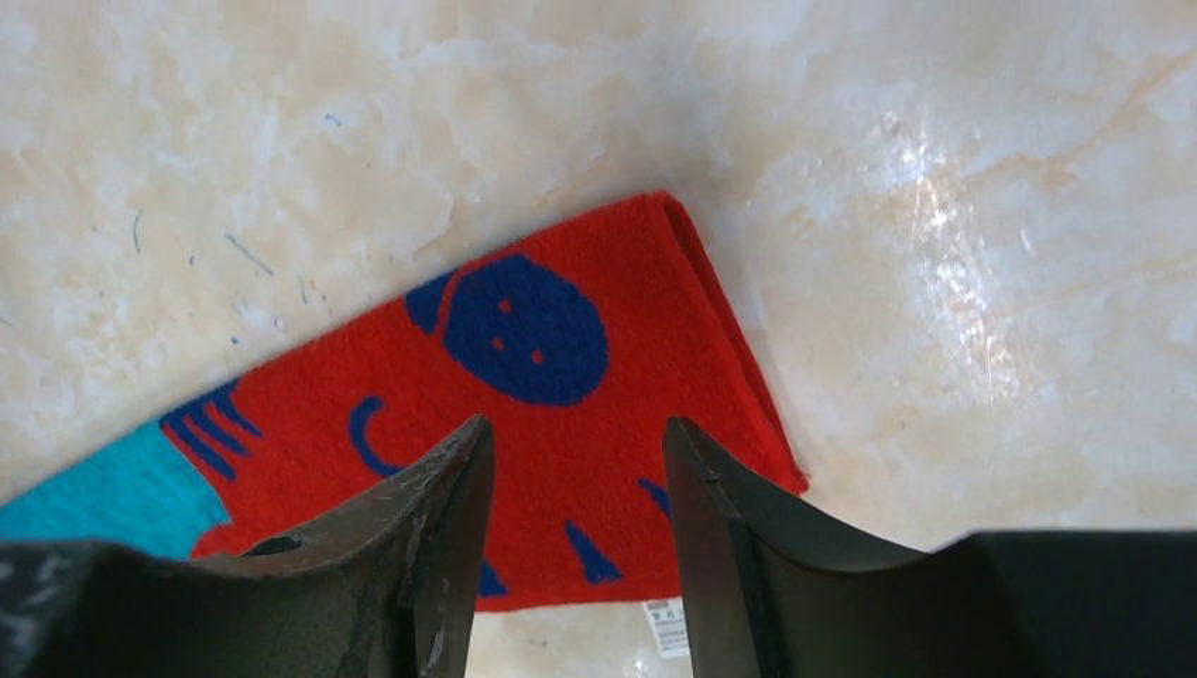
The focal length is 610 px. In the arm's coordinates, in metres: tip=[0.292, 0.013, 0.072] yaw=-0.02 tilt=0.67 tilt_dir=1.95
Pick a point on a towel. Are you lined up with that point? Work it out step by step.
Towel: pixel (570, 338)
Going straight down, the gripper lands at: (631, 369)
Gap right in the picture ~ -0.019 m
Gap up in the picture ~ 0.010 m
Picture right, in the arm's axes = (cos(yaw), sin(yaw)) = (cos(-0.02), sin(-0.02)) = (1.000, -0.020)
Picture up, in the arm's axes = (-sin(yaw), cos(yaw)) = (0.020, 1.000)
Move = gap right * picture right + gap up * picture up = -0.019 * (1.000, -0.020) + 0.010 * (0.020, 1.000) = (-0.019, 0.010) m
New position = tip + move = (0.292, 0.013) + (-0.019, 0.010) = (0.273, 0.023) m
Distance to move = sqrt((-0.019)**2 + 0.010**2) = 0.021 m
Lined up (within 0.02 m)? 0.021 >= 0.02, so no
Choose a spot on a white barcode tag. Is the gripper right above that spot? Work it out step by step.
White barcode tag: pixel (662, 610)
Going straight down, the gripper lands at: (631, 369)
Gap right in the picture ~ 0.012 m
Gap up in the picture ~ -0.099 m
Picture right, in the arm's axes = (cos(yaw), sin(yaw)) = (cos(-0.02), sin(-0.02)) = (1.000, -0.020)
Picture up, in the arm's axes = (-sin(yaw), cos(yaw)) = (0.020, 1.000)
Move = gap right * picture right + gap up * picture up = 0.012 * (1.000, -0.020) + (-0.099) * (0.020, 1.000) = (0.010, -0.099) m
New position = tip + move = (0.292, 0.013) + (0.010, -0.099) = (0.302, -0.086) m
Distance to move = sqrt(0.010**2 + (-0.099)**2) = 0.100 m
Lined up (within 0.02 m)? 0.100 >= 0.02, so no
